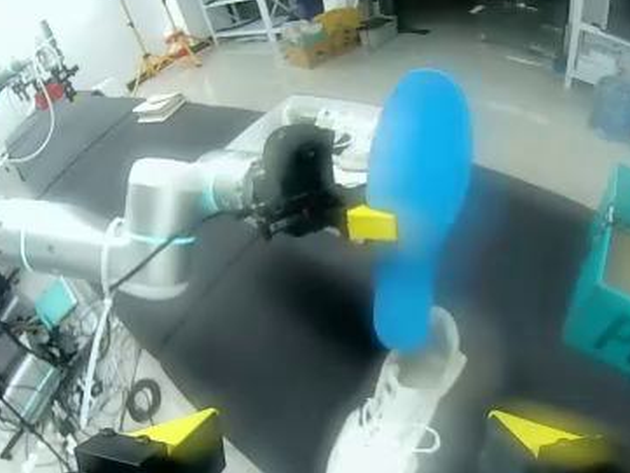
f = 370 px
- What's the length of the vector from pixel column 561, row 273 to pixel column 355, row 67 in m? Answer in JSON.
- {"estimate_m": 2.86}
- how far between pixel column 248, row 88 and pixel column 89, row 51
Give it in m. Answer in JSON.
- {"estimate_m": 2.34}
- I need to know: is pixel column 248, row 88 over 7 m from the camera? Answer in JSON.
- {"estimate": false}
- Tell me how much more distant pixel column 355, row 67 is than pixel column 561, row 273. Give it in m. Answer in JSON.
- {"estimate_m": 2.42}
- Is pixel column 573, row 131 nearer the camera than pixel column 203, row 54 is? Answer in JSON.
- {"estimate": true}
- need distance pixel column 203, row 54 to pixel column 136, row 32
Give it in m. Answer in JSON.
- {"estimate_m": 1.00}
- Is pixel column 136, row 32 less than 8 m away from where the picture was taken? Answer in JSON.
- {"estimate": true}
- Say the depth of pixel column 89, row 51. Give it in m. Answer in JSON.
- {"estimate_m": 3.44}
